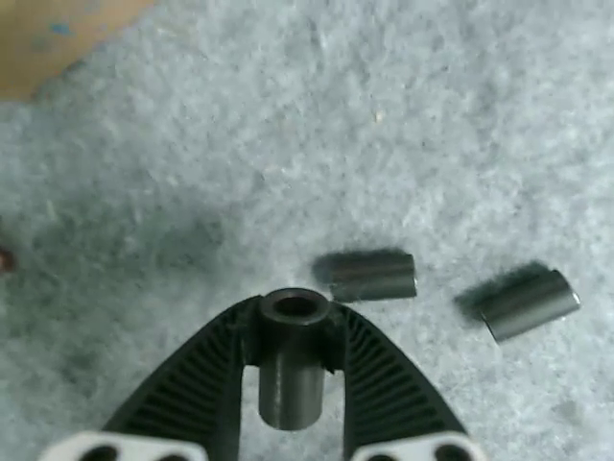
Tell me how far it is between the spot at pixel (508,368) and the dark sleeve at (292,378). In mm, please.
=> The spot at pixel (508,368) and the dark sleeve at (292,378) sit about 118 millimetres from each other.
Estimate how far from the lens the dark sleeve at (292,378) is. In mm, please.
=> The dark sleeve at (292,378) has a depth from the camera of 111 millimetres.
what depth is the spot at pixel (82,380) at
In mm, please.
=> The spot at pixel (82,380) lies at roughly 211 millimetres from the camera.
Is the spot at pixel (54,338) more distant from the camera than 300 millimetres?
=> no
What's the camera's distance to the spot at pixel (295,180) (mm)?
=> Relative to the camera, the spot at pixel (295,180) sits at a depth of 175 millimetres.
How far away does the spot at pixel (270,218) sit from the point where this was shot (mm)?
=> Along the camera's viewing axis, the spot at pixel (270,218) is 180 millimetres out.
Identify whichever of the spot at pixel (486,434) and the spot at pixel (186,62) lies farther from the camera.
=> Checking the spot at pixel (486,434) against the spot at pixel (186,62), the farther from the camera turns out to be the spot at pixel (486,434).
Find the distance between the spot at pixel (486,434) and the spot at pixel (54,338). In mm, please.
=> As the crow flies, the spot at pixel (486,434) to the spot at pixel (54,338) is 206 millimetres.
